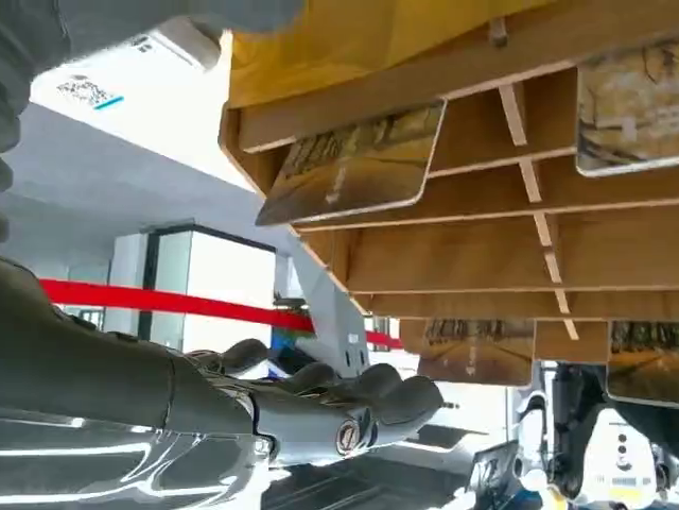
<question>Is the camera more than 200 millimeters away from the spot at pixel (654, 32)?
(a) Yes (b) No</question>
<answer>b</answer>
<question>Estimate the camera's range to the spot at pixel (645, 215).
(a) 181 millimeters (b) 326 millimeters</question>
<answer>a</answer>
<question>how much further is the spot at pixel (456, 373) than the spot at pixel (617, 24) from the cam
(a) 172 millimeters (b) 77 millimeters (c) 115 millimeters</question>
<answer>c</answer>
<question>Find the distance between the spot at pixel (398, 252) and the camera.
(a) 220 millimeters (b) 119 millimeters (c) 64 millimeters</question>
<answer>a</answer>
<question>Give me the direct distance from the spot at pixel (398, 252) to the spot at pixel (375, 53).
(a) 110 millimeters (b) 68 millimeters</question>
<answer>a</answer>
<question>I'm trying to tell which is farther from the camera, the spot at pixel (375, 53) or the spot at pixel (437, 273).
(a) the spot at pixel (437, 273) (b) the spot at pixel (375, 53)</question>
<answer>a</answer>
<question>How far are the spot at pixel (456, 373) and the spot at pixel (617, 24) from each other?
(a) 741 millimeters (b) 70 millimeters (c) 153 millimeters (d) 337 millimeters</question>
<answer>c</answer>
